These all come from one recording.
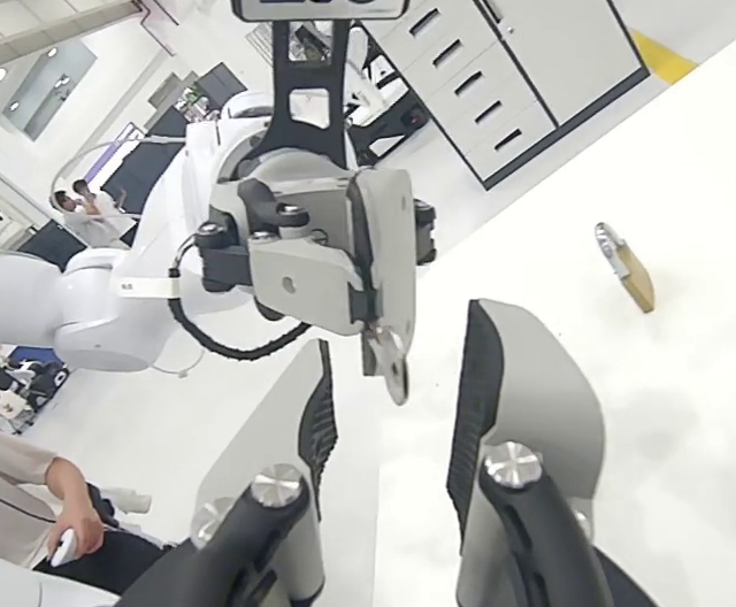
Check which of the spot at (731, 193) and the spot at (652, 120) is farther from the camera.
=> spot at (652, 120)
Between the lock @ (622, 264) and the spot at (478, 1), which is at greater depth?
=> spot at (478, 1)
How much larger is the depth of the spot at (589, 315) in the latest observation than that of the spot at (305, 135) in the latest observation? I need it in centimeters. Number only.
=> 14.0
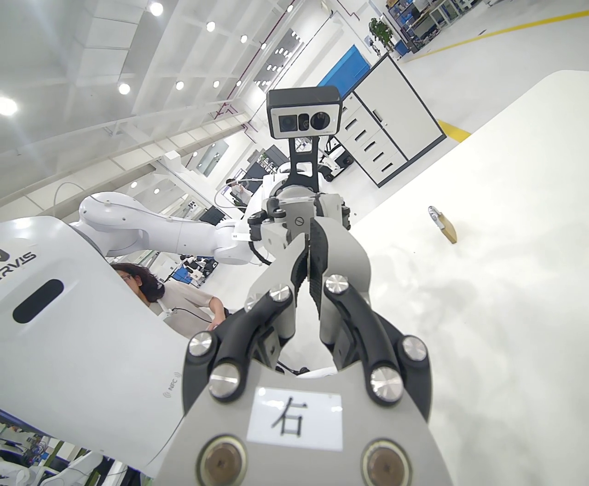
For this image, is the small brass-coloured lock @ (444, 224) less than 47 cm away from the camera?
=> Yes
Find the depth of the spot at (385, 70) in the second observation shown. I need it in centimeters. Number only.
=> 177.8
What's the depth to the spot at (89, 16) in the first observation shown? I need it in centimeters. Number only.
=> 594.5
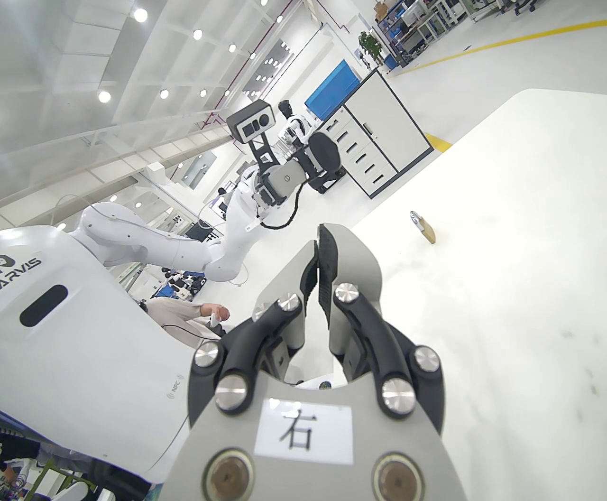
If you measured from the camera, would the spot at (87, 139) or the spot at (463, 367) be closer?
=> spot at (463, 367)
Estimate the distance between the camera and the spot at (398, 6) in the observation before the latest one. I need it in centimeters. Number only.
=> 452.8
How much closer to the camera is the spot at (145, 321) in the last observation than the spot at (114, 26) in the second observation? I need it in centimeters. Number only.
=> 214.2
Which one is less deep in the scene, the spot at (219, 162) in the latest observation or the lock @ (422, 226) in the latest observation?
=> lock @ (422, 226) in the latest observation
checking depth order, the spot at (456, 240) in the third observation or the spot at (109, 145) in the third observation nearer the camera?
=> spot at (456, 240) in the third observation
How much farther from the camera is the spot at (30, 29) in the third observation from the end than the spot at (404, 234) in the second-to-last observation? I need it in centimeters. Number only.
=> 508.6
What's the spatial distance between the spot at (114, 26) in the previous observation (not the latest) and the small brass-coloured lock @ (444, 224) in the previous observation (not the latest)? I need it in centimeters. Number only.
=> 449.5
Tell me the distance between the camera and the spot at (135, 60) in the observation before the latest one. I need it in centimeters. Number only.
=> 325.6
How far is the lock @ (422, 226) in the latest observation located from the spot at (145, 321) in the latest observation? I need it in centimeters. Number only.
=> 52.1
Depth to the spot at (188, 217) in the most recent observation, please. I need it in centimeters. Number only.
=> 527.8
